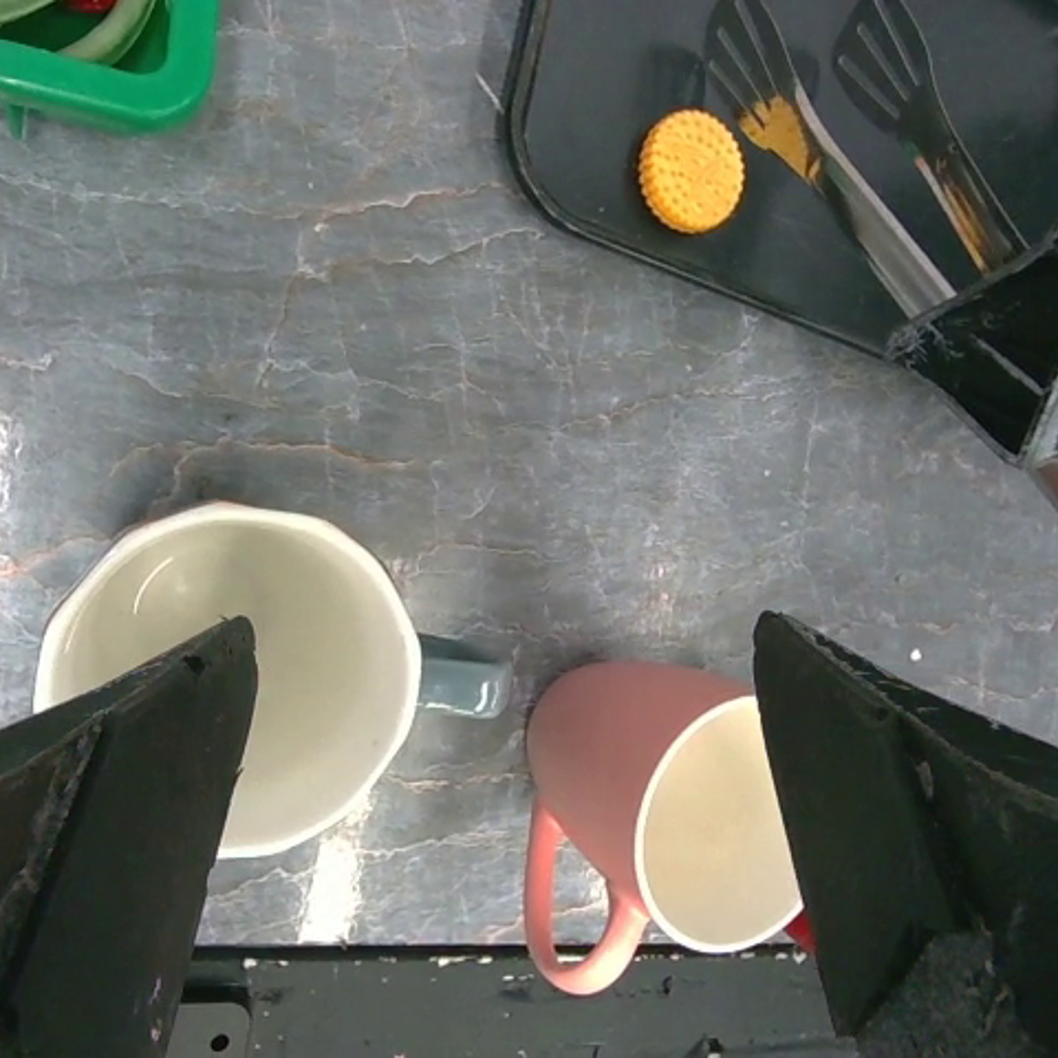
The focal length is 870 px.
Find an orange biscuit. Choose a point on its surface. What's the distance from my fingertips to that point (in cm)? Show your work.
Where the fingertips would meet: at (501, 646), depth ≈ 14.9 cm
Orange biscuit: at (688, 164), depth ≈ 35.0 cm
Forward = object depth - fingertip depth = 35.0 - 14.9 = 20.1 cm
Right of the fingertips ≈ 7.3 cm
Down from the fingertips ≈ -16.9 cm
Straight-line distance = sqrt(forward^2 + right^2 + down^2) = sqrt(20.1^2 + 7.3^2 + (-16.9)^2) = 27.3 cm
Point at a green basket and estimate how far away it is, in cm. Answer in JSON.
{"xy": [155, 89], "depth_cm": 22.4}
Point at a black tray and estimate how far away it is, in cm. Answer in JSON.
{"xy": [1041, 78], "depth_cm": 45.1}
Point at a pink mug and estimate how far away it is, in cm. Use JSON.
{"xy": [649, 765], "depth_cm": 25.9}
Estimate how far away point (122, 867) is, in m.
0.100
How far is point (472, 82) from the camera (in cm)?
32.4
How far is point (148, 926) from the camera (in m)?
0.107
